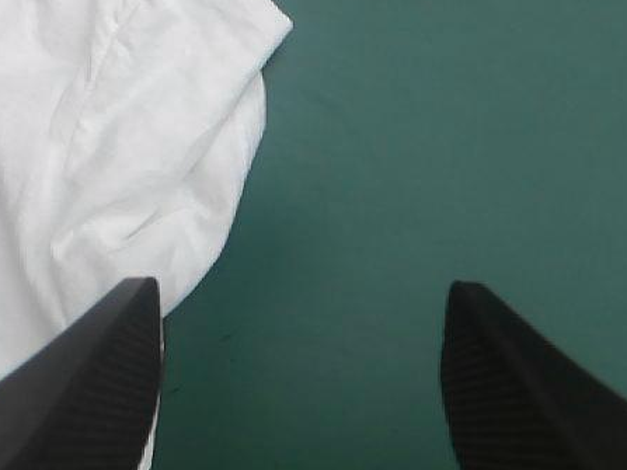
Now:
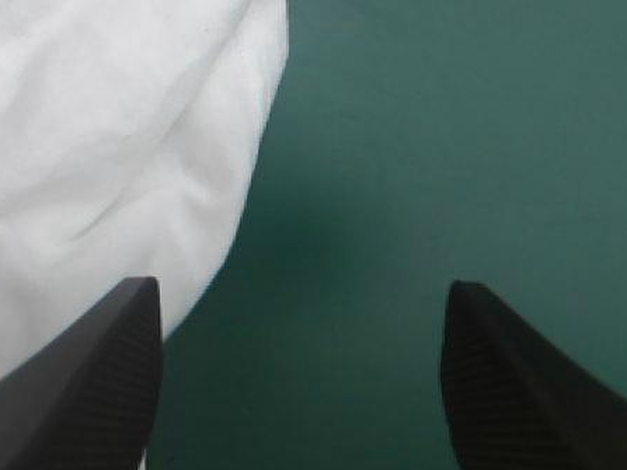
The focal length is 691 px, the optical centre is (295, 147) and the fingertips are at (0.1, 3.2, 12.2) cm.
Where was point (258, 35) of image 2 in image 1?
[246, 116]
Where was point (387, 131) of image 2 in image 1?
[333, 178]
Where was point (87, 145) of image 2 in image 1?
[139, 179]
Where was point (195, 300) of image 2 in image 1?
[199, 280]
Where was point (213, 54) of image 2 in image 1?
[218, 126]
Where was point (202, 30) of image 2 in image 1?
[212, 112]
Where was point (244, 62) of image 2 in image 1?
[237, 132]
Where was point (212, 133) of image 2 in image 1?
[215, 175]
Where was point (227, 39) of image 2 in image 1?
[227, 118]
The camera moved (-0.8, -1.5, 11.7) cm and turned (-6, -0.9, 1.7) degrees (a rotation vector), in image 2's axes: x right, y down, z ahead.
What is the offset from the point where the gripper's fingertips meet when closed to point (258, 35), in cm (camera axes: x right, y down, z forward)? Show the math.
In image 1: (246, 116)
Lens distortion: small
Corrected for the turn = (246, 116) rotated by (6, 0.9, -1.7) degrees = (254, 44)
Parallax in y = 44 - 35 = 9 px, too small to triangulate
Depth by eye ≈ 19.7 cm
Right of the camera = (x - centre x) · depth / focal length = (258 - 295) · 19.7 / 691 = -1.1 cm
Down from the camera = (y - centre y) · depth / focal length = (35 - 147) · 19.7 / 691 = -3.2 cm
Offset = (right, down, depth) - fingertips = (-1.1, -3.2, 19.7) - (0.1, 3.2, 12.2) = (-1.2, -6.4, 7.5) cm
Between the fingers? no
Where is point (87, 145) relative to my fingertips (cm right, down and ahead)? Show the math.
In image 1: (139, 179)
Lens distortion: small
Corrected for the turn = (139, 179) rotated by (6, 0.9, -1.7) degrees = (150, 111)
Parallax in x = 150 - 87 = 63 px
Pixels from centre = 150 - 295 = -145 px
Depth = (focal length · move right - pixels from centre · move ahead) / parallax = (691 · (-0.8) - (-145) · 11.7) / 63 = (-552.8 - (-1696.5)) / 63 = 1143.7 / 63 = 18.2 cm
Right of the camera = (x - centre x) · depth / focal length = (87 - 295) · 18.2 / 691 = -5.5 cm
Down from the camera = (y - centre y) · depth / focal length = (145 - 147) · 18.2 / 691 = -0.1 cm
Offset = (right, down, depth) - fingertips = (-5.5, -0.1, 18.2) - (0.1, 3.2, 12.2) = (-5.6, -3.3, 6.0) cm
Between the fingers? no
